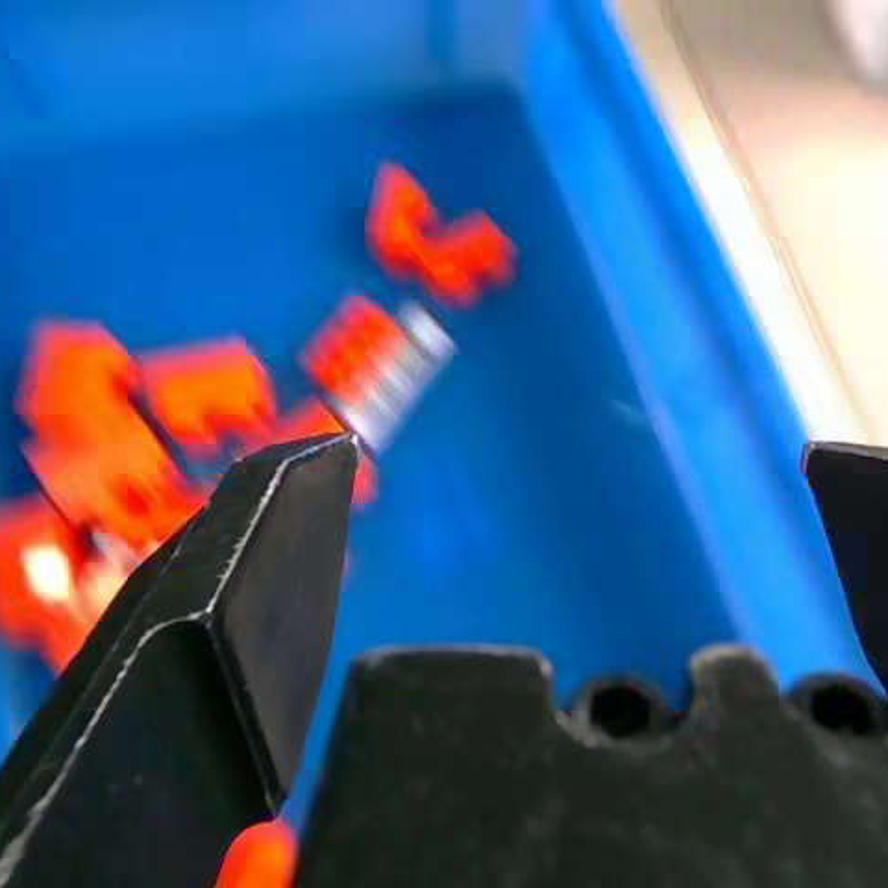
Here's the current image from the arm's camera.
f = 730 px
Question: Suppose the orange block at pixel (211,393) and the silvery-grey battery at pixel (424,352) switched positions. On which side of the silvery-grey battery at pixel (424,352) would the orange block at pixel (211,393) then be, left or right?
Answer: right

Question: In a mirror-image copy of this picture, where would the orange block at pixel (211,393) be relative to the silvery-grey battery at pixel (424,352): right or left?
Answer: right

